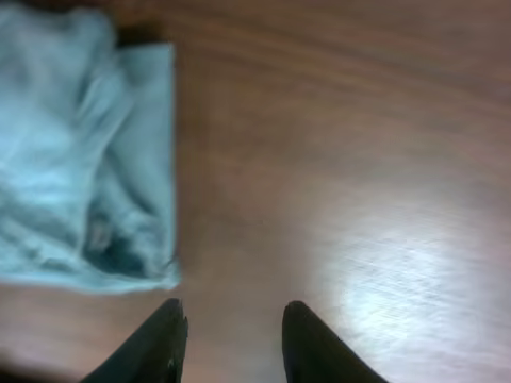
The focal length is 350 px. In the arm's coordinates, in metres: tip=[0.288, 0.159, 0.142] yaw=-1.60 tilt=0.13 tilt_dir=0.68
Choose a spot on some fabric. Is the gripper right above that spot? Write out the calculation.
Fabric: at (36, 193)
Going straight down, the gripper lands at: (252, 169)
Error right in the image ≈ -0.136 m
Error up in the image ≈ -0.009 m
Image right, in the arm's axes = (cos(yaw), sin(yaw)) = (cos(-1.60), sin(-1.60)) = (-0.029, -1.000)
Image up, in the arm's axes = (-sin(yaw), cos(yaw)) = (1.000, -0.029)
Move = error right × image right + error up × image up = -0.136 × (-0.029, -1.000) + (-0.009) × (1.000, -0.029) = (-0.005, 0.136) m
Target = tip + move = (0.288, 0.159) + (-0.005, 0.136) = (0.283, 0.295) m
Distance to move = √((-0.005)² + 0.136²) = 0.136 m
Lined up (within 0.02 m)? 0.136 ≥ 0.02, so no
